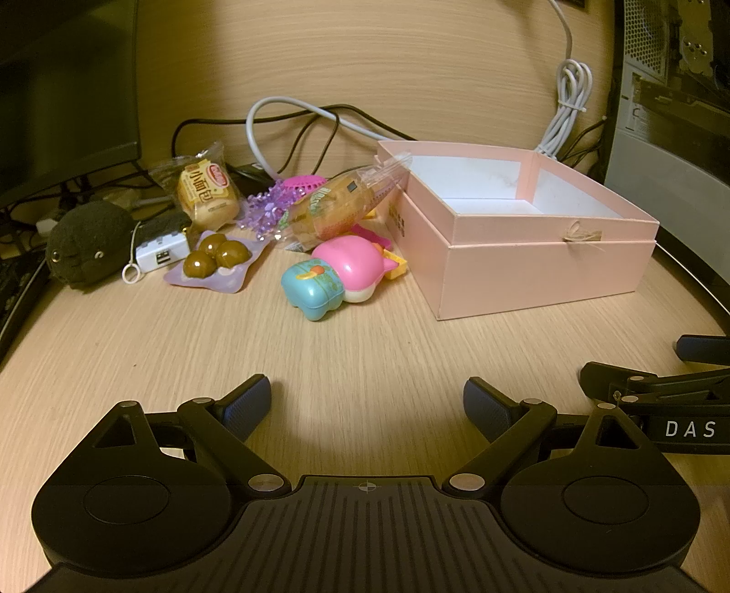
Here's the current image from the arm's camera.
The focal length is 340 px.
The spot at column 144, row 101: more than 0.1 metres from the lens or not? yes
Next, the distance between the spot at column 231, row 103 and the spot at column 232, row 199. I need it in metres. approximately 0.16 metres
Camera-to-spot at column 534, row 35 range (metres)? approximately 0.30 metres
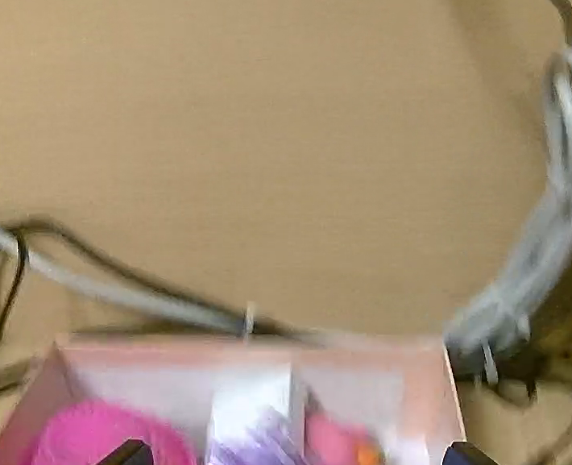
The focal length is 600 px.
The spot at column 264, row 422: more than 0.34 metres from the lens or not? no
Next, the distance between the spot at column 424, row 392 and the spot at column 442, row 357. I need it in metres. approximately 0.02 metres
Camera-to-spot at column 499, row 205 range (metres)? approximately 0.31 metres
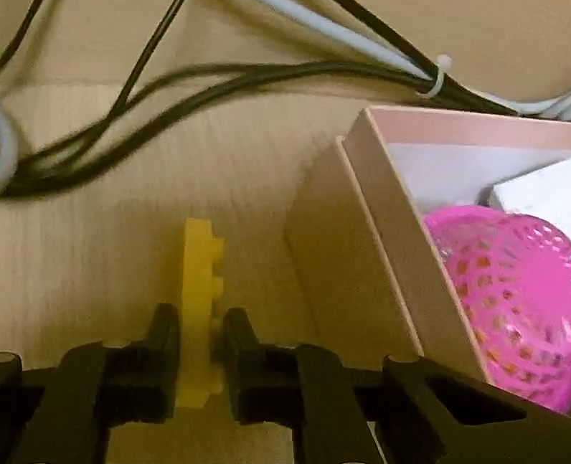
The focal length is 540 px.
The spot at column 277, row 143: more than 0.12 metres from the lens or not? yes
Next, the distance between the spot at column 229, row 143 and the spot at column 252, row 297. I need it in metres. approximately 0.07 metres
Camera-to-spot at column 558, row 323 range (metres)? approximately 0.14 metres
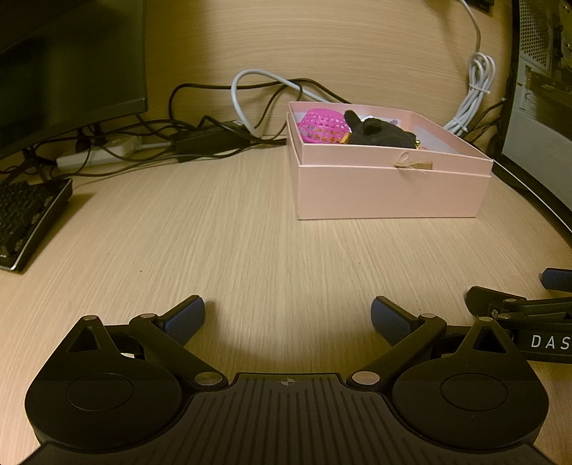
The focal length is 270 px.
The spot at column 302, row 302: more than 0.08 metres from the lens or not? yes
Next, the distance between the spot at column 272, row 159 and the spot at column 248, row 290. I need it in metres. approximately 0.22 metres
Camera-to-spot at column 230, row 341 range (metres)? approximately 0.14 metres
